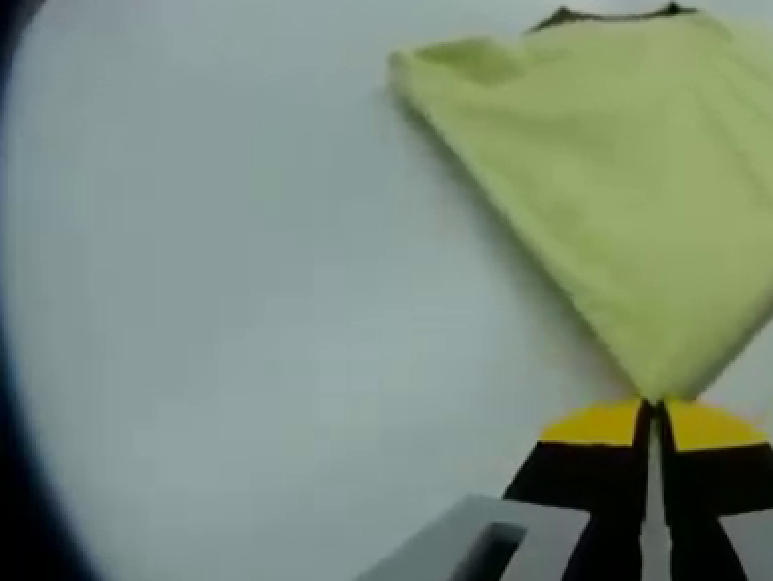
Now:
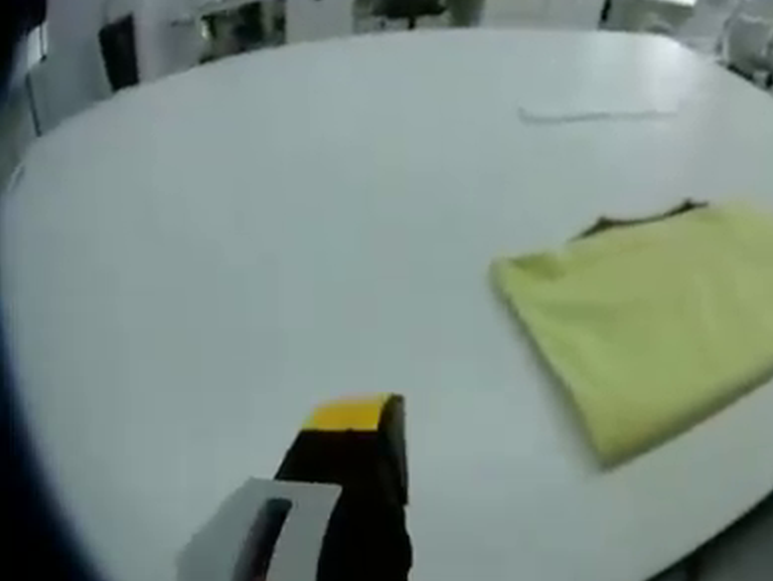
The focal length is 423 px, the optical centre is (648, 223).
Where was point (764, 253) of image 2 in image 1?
out of view
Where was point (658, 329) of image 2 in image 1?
[685, 154]
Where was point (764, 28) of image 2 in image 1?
out of view
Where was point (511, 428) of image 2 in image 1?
[445, 377]
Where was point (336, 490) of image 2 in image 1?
on the gripper
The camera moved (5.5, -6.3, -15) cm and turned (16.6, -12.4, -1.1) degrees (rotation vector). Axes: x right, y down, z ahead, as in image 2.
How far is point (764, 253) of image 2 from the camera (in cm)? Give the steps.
Same point in image 1: out of view, so can't triangulate
Depth ≈ 48.0 cm
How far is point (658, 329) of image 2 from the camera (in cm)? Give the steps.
Same point in image 1: (685, 154)
Lens distortion: small
Without the rotation = (685, 154) rotated by (-16.6, 12.4, 1.1) degrees = (781, 279)
Shift in x = 781 - 658 = 123 px
Pixels from centre = 781 - 648 = 133 px
Depth = (focal length × move right - pixels from centre × move ahead) / shift = (423 × 5.5 - 133 × (-15)) / 123 = (2326.5 - (-1995)) / 123 = 4321.5 / 123 = 35.1 cm
